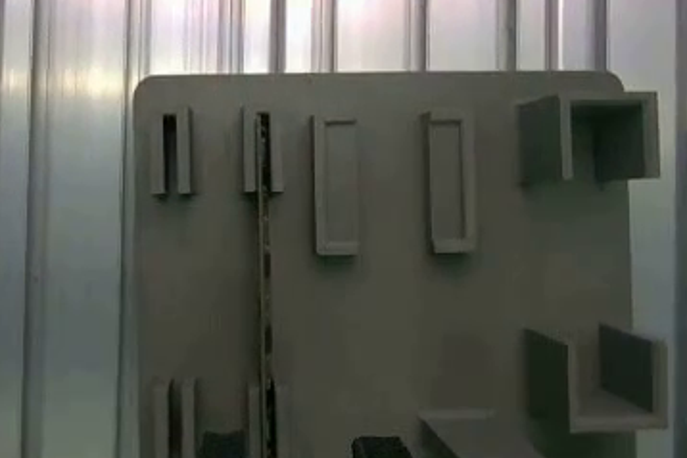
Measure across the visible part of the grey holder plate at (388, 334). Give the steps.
Physical size ≈ 19.7 cm
Opposite edges: (139, 340), (630, 331)
Size in the image = √((630 − 139)² + (340 − 331)²) = 491 px
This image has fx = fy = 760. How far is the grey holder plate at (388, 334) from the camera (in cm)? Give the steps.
Depth = focal length × physical size / size in the image = 760 × 19.7 / 491 = 30.5 cm
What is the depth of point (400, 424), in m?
0.312
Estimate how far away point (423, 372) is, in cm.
31.2
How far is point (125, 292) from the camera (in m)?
0.318
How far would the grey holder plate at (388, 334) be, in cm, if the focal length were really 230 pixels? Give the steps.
Depth = focal length × physical size / size in the image = 230 × 19.7 / 491 = 9.2 cm
